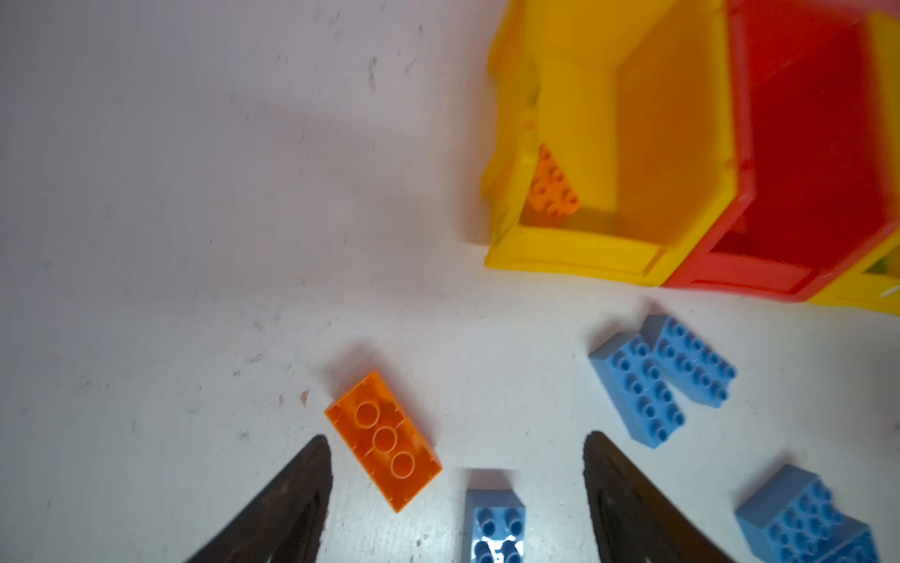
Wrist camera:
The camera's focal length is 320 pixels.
### remaining fingertip advance to the upturned orange brick (cm)? Round it. Format: JSON
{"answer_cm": 5}

### I need to line up with the upturned orange brick. How far sideways (cm)? Round it. Format: JSON Positive means right.
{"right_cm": -4}

